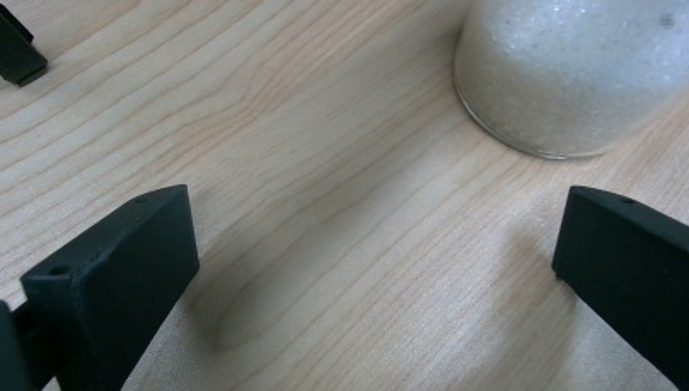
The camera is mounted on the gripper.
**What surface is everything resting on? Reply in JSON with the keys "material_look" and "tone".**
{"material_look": "wood grain", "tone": "light"}

**Determine the distance from the point at (9, 46) to the jar at (572, 69). In centimeters, please.**
Around 21.2 cm, point to point.

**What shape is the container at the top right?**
Round, like a cylinder

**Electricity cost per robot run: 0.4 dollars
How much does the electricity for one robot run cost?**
The electricity for one robot run costs 0.4 dollars.

**What's the depth of the point at (9, 46) in this frame (centimeters)?**
It's roughly 15.2 cm from the lens.

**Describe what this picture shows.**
A gripper's two black fingers are open above a light wood-grain surface, with a clear container of white grainy material at the upper right and a small black object at the upper left.

**Looking at this photo, what's the depth of the jar at (572, 69) (centimeters)?**
The camera is 11.0 cm from the jar at (572, 69).

